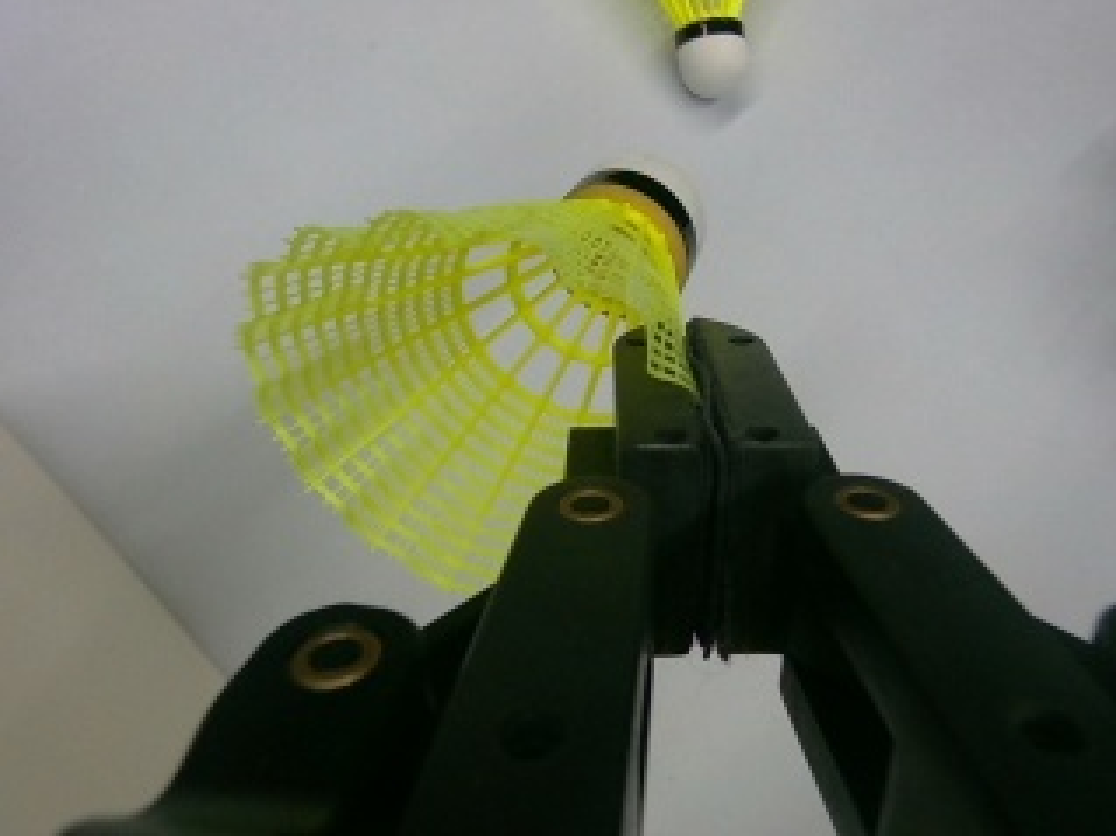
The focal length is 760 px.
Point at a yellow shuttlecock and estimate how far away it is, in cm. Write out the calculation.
Position in the image: (725, 50)
Endpoints: (677, 49), (747, 43)
Apparent size = √((747 − 677)² + (49 − 43)²) = 70 px
Physical size ≈ 2.6 cm
Distance = focal length × physical size / apparent size = 760 × 2.6 / 70 = 28.2 cm
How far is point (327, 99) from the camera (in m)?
0.272
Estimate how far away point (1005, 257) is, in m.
0.312
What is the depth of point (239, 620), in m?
0.231
